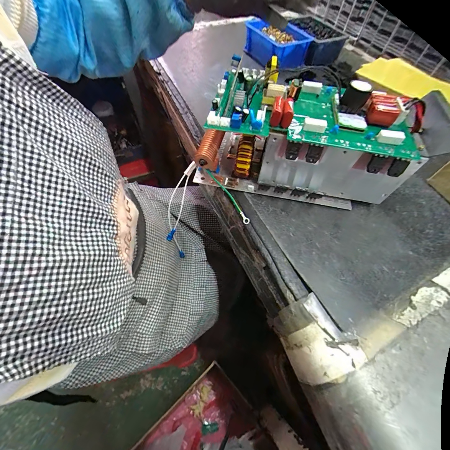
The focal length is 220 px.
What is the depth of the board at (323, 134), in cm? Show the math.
Endpoints: (208, 112), (427, 161)
True span ≈ 29.2 cm
Span in pixels = √((427 - 208)² + (161 - 112)²) = 224 px
Depth = focal length · true span / span in pixels = 220 · 29.2 / 224 = 28.7 cm
